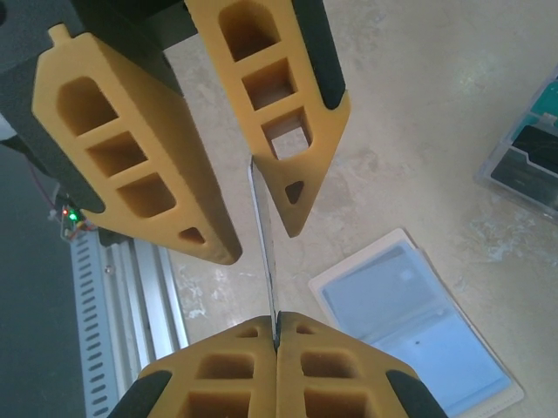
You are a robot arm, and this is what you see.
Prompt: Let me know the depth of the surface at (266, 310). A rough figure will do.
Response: 34 centimeters

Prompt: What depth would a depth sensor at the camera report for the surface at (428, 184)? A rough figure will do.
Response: 34 centimeters

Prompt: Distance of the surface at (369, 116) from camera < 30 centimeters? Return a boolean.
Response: false

